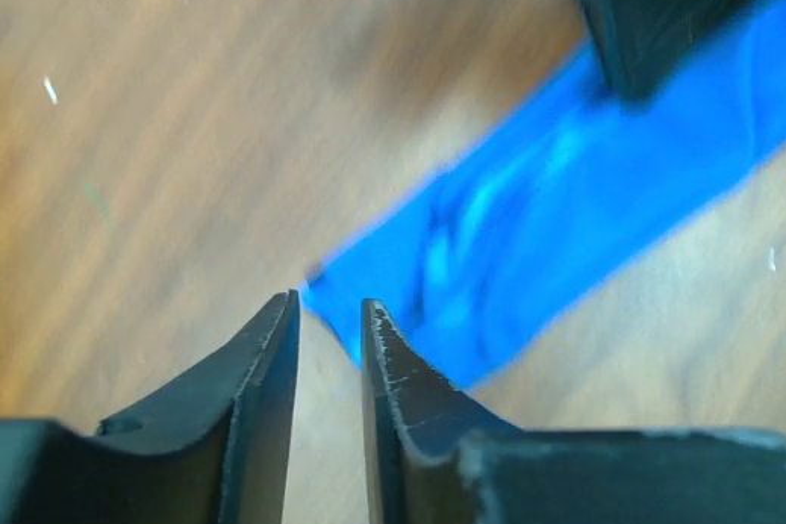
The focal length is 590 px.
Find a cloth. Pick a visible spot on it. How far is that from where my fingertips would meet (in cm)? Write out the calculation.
Where the fingertips would meet: pixel (328, 310), depth ~ 14.8 cm
Cloth: pixel (582, 177), depth ~ 25.4 cm
Ahead = object depth - fingertip depth = 25.4 - 14.8 = 10.6 cm
Right of the fingertips ~ 10.3 cm
Down from the fingertips ~ -3.9 cm
Straight-line distance = sqrt(ahead**2 + right**2 + down**2) = sqrt(10.6**2 + 10.3**2 + (-3.9)**2) = 15.3 cm
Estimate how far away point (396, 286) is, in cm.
26.3
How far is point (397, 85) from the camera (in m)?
0.284
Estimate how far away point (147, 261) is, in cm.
29.3
